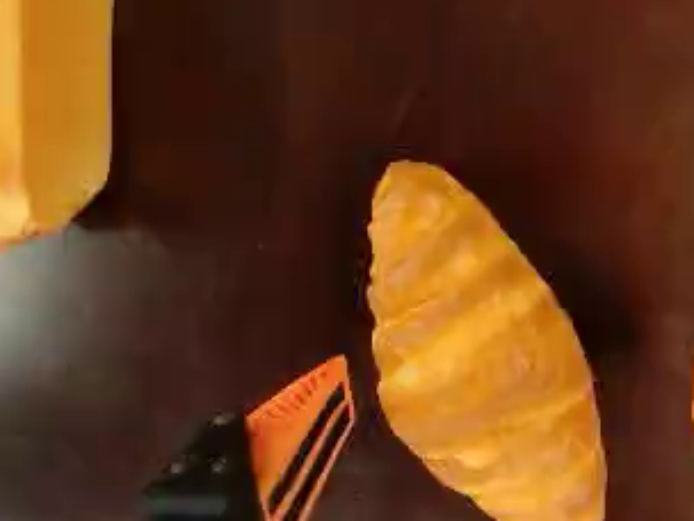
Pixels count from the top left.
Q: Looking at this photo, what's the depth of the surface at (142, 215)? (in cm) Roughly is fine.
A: around 23 centimeters
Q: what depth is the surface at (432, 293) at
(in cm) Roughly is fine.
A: around 16 centimeters
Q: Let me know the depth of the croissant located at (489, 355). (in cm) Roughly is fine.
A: around 15 centimeters
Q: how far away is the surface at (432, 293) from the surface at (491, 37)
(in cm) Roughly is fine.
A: around 9 centimeters
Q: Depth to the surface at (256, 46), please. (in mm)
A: around 205 millimeters
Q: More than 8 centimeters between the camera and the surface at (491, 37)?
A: yep
